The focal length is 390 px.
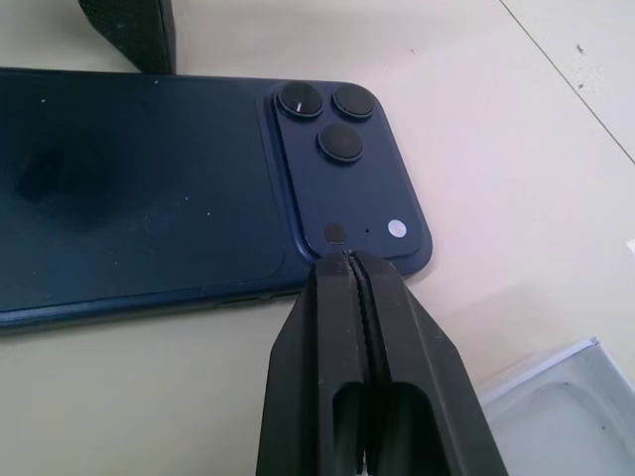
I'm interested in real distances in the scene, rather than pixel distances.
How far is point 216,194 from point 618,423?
140 mm

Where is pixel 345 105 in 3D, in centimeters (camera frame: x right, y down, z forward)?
(1.2, -4.9, 14.4)

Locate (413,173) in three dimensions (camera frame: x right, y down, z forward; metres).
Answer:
(0.040, -0.025, 0.154)

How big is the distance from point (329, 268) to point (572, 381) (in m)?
0.10

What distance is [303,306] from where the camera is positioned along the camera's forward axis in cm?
7.2

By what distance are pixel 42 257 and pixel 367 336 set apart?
0.273 ft

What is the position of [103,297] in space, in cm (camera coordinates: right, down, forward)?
(-5.2, 1.5, 9.6)

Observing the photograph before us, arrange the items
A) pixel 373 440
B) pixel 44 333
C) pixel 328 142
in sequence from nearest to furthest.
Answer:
pixel 373 440, pixel 44 333, pixel 328 142

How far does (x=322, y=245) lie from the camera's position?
11.5 centimetres

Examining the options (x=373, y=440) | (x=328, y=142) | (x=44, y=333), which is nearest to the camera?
(x=373, y=440)

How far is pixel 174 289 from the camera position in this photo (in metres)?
0.10

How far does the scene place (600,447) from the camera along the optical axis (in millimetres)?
116

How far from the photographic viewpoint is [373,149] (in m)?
0.14

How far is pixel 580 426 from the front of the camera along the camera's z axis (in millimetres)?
116

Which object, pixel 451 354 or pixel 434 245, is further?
pixel 434 245

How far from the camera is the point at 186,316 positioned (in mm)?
105

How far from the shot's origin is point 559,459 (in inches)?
4.40

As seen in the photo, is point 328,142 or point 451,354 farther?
point 328,142

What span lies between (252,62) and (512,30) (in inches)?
6.36

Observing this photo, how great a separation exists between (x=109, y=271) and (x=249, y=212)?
0.04 meters

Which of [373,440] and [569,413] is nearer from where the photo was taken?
[373,440]

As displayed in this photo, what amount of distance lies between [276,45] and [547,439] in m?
0.17

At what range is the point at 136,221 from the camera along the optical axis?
105 millimetres
